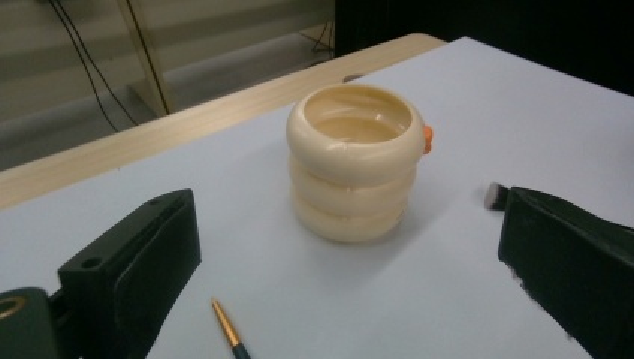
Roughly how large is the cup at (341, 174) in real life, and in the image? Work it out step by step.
Actual span ≈ 12.7 cm
Opposite edges: (319, 235), (375, 87)
Span in the image = √((375 - 319)² + (235 - 87)²) = 158 px
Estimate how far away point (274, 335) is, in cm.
21.5
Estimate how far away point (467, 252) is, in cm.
26.5
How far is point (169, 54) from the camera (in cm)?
134.8
